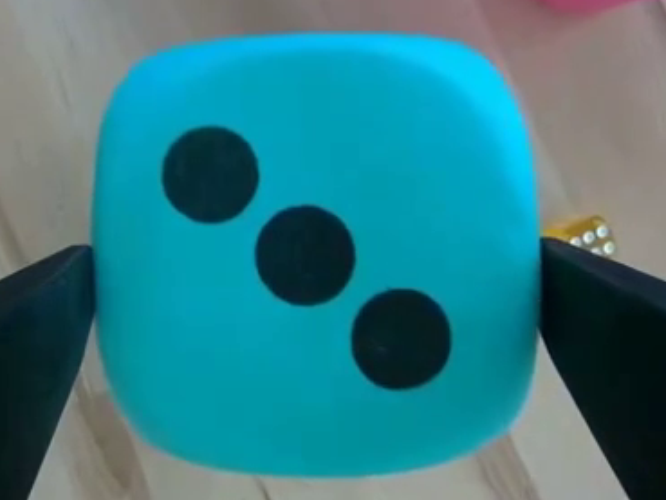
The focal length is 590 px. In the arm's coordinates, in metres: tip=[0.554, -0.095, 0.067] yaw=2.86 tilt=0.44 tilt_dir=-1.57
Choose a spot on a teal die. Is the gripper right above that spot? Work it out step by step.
Teal die: at (314, 251)
Going straight down, the gripper lands at: (324, 274)
Error right in the image ≈ -0.001 m
Error up in the image ≈ 0.005 m
Image right, in the arm's axes = (cos(yaw), sin(yaw)) = (cos(2.86), sin(2.86)) = (-0.961, 0.278)
Image up, in the arm's axes = (-sin(yaw), cos(yaw)) = (-0.278, -0.961)
Move = error right * image right + error up * image up = -0.001 * (-0.961, 0.278) + 0.005 * (-0.278, -0.961) = (0.000, -0.005) m
Goal = tip + move = (0.554, -0.095) + (0.000, -0.005) = (0.554, -0.100) m
Distance to move = sqrt(0.000^2 + (-0.005)^2) = 0.005 m
Lined up (within 0.02 m)? 0.005 < 0.02, so yes
